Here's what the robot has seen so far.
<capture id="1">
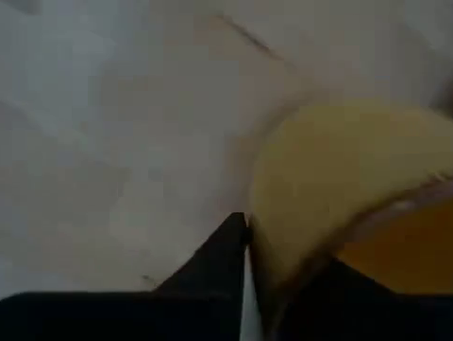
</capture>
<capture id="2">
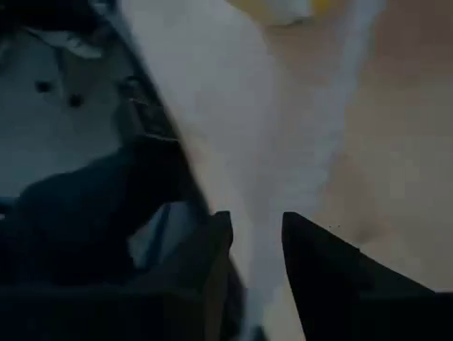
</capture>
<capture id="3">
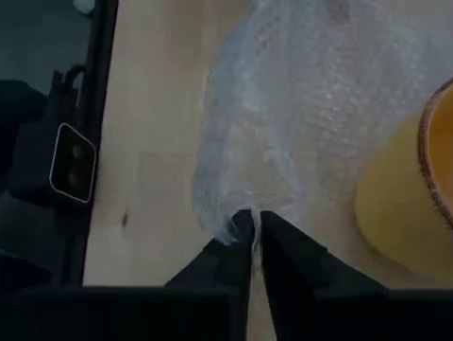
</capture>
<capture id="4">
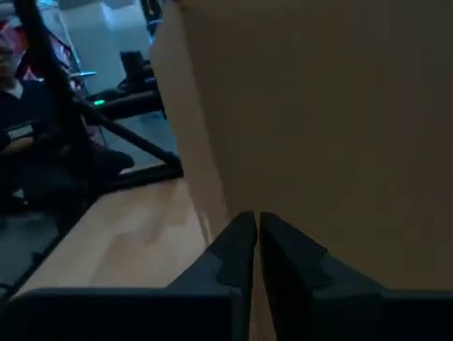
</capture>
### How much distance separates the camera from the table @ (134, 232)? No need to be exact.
54 cm

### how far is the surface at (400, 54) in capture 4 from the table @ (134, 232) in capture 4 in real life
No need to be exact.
50 cm

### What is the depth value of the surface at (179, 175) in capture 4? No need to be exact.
77 cm

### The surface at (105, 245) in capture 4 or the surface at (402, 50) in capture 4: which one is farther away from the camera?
the surface at (105, 245) in capture 4

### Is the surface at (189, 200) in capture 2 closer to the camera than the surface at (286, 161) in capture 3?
no

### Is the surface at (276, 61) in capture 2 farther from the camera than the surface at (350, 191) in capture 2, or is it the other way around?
the surface at (276, 61) in capture 2

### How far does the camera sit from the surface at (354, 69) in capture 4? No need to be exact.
13 cm

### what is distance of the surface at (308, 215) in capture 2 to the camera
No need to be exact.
22 cm

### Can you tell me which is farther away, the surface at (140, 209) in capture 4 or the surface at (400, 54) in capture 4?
the surface at (140, 209) in capture 4

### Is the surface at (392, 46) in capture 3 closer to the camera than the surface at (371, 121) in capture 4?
no

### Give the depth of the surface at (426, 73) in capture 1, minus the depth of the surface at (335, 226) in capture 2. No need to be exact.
-6 cm

